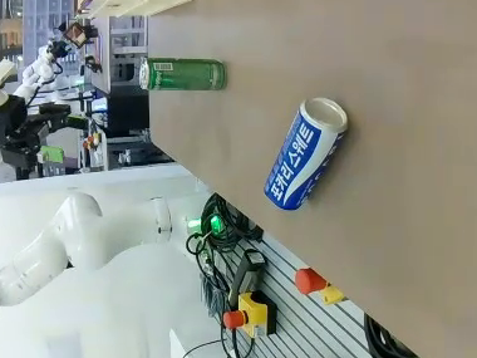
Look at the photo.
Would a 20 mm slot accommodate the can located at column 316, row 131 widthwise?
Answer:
no
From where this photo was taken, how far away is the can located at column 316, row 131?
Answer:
43.3 cm
